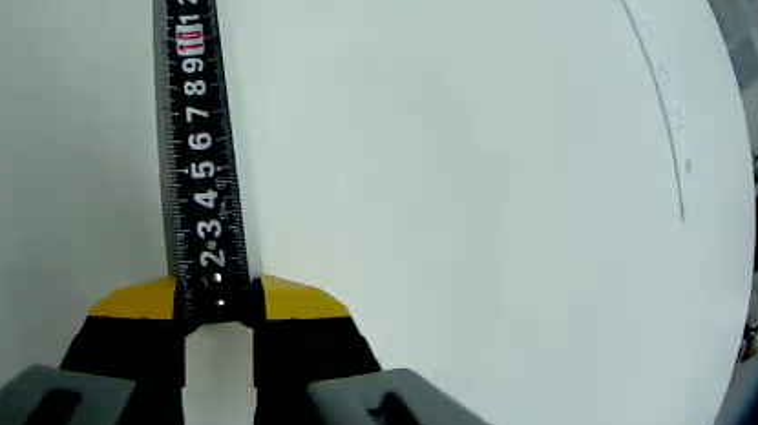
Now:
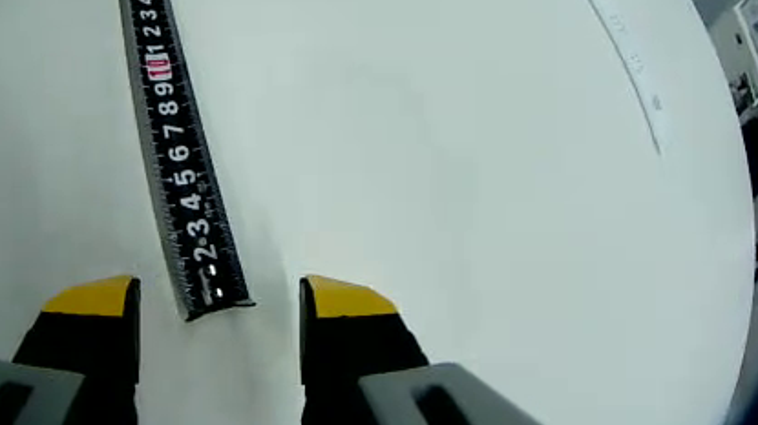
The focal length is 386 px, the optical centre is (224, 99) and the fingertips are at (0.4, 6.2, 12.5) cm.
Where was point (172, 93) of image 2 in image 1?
[202, 71]
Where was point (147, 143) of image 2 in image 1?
[164, 127]
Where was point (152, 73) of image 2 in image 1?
[182, 47]
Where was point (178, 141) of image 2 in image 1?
[201, 127]
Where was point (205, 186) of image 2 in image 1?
[224, 183]
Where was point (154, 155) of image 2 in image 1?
[170, 142]
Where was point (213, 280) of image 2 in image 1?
[217, 289]
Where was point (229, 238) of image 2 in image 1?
[241, 244]
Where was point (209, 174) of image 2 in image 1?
[230, 169]
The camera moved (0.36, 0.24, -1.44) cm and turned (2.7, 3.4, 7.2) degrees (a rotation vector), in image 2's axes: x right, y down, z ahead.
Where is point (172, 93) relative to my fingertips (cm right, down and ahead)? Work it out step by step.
Match in image 1: (202, 71)
Lens distortion: small
With the camera's turn undone = (202, 71) rotated by (-2.7, -3.4, -7.2) degrees = (177, 94)
Parallax in x = 177 - 172 = 5 px, too small to triangulate
Depth by eye: about 15.9 cm
Right of the camera = (x - centre x) * depth / focal length = (172 - 224) * 15.9 / 386 = -2.1 cm
Down from the camera = (y - centre y) * depth / focal length = (93 - 99) * 15.9 / 386 = -0.2 cm
From the fingertips = (right, down, depth) - fingertips = (-2.1, -0.2, 15.9) - (0.4, 6.2, 12.5) = (-2.5, -6.4, 3.4) cm
Would closing now pinch that exact spot? no
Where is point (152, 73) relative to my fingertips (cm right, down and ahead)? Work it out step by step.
Match in image 1: (182, 47)
Lens distortion: small
With the camera's turn undone = (182, 47) rotated by (-2.7, -3.4, -7.2) degrees = (154, 72)
Parallax in x = 154 - 152 = 2 px, too small to triangulate
Depth by eye: about 16.3 cm
Right of the camera = (x - centre x) * depth / focal length = (152 - 224) * 16.3 / 386 = -3.0 cm
Down from the camera = (y - centre y) * depth / focal length = (73 - 99) * 16.3 / 386 = -1.1 cm
From the fingertips = (right, down, depth) - fingertips = (-3.0, -1.1, 16.3) - (0.4, 6.2, 12.5) = (-3.4, -7.3, 3.8) cm
Would closing now pinch that exact spot? no
